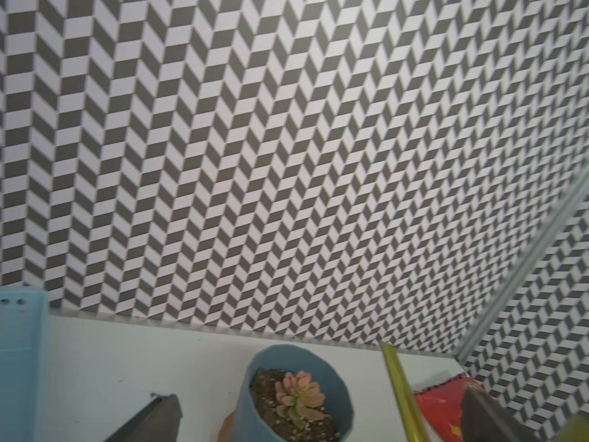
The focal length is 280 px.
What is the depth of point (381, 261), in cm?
62.5
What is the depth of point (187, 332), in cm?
52.0
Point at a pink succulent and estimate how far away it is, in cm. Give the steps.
Location: (298, 395)
Edge pixels: (277, 400), (325, 397)
Span in the image = √((325 - 277)² + (400 - 397)²) = 48 px
True span ≈ 6.0 cm
Depth = focal length · true span / span in the image = 280 · 6.0 / 48 = 35.0 cm
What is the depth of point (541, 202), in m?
0.690
